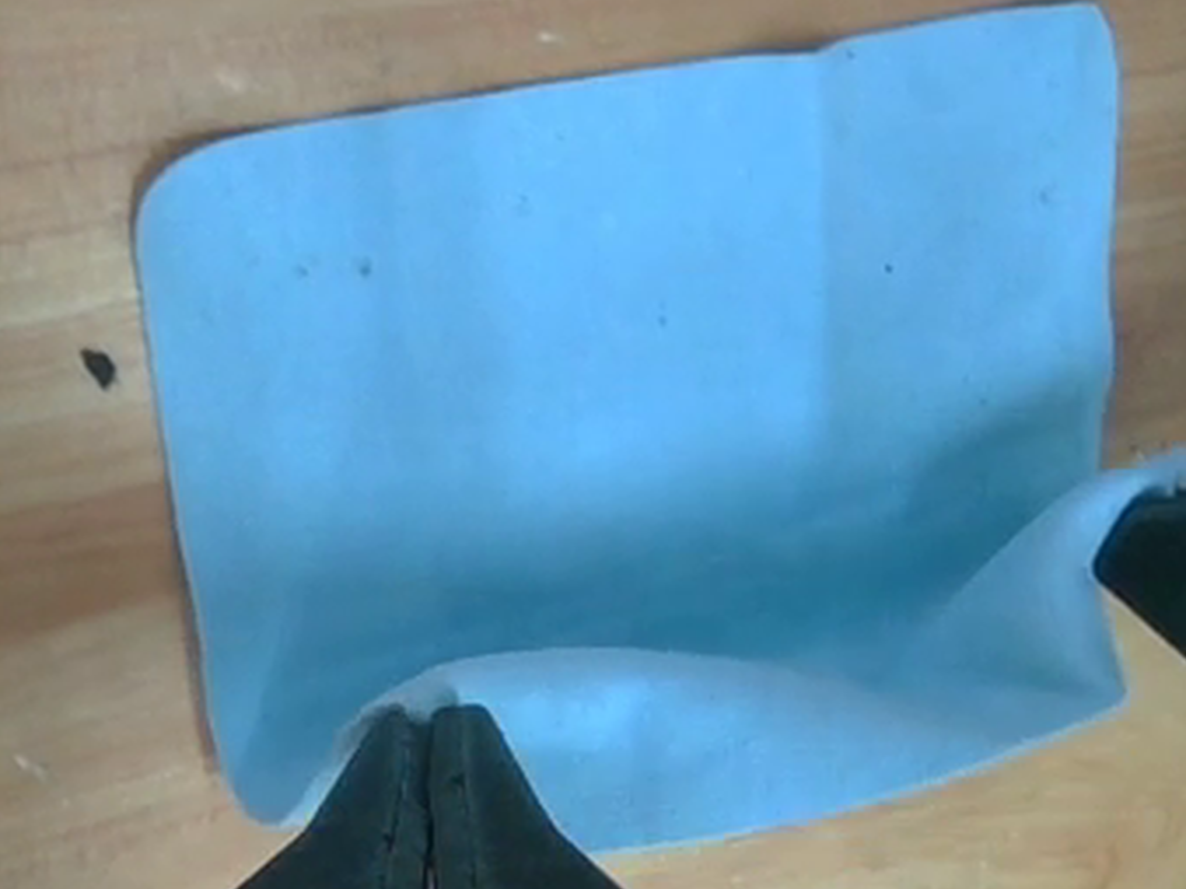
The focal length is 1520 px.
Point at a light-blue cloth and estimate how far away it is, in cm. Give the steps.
Pixel: (627, 348)
Opposite edges: (613, 80), (735, 830)
Apparent size = sqrt((735 - 613)^2 + (830 - 80)^2) = 760 px
Physical size ≈ 9.2 cm
Depth = focal length * physical size / apparent size = 1520 * 9.2 / 760 = 18.4 cm
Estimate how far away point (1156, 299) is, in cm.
22.0
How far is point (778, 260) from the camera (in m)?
0.19
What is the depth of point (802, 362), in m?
0.19
